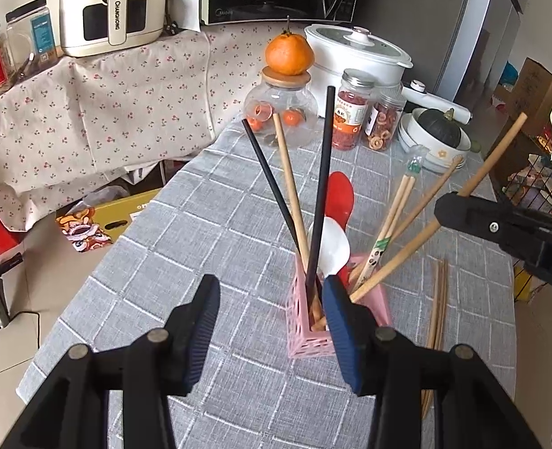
> dist the spot at pixel (223, 36) to the red spoon seen at (339, 195)? [centimeters]
50.6 centimetres
> In terms of distance to the camera, which is greater: the white spoon seen at (330, 249) or the dark squash seen at (440, 137)?
the dark squash
> Distance of the grey checked tablecloth seen at (238, 245) relative to the pink lattice utensil holder seen at (314, 330)? [centimeters]
17.4 centimetres
> Is the white cooker seen at (355, 51) or the grey checked tablecloth seen at (238, 245) the nearer one?
the grey checked tablecloth
> What depth would a depth sensor at the camera report for the spot at pixel (371, 213)? [centimeters]
40.4 centimetres
> What distance separates the red spoon seen at (339, 195) from the camera? [centimeters]
21.0 centimetres
